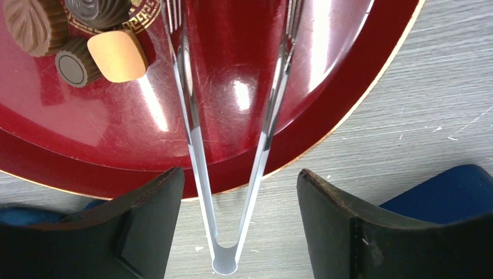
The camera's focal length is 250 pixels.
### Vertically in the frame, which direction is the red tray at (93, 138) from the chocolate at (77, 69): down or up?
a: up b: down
b

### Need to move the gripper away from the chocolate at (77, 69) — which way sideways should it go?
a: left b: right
b

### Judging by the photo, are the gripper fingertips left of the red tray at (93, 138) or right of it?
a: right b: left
a

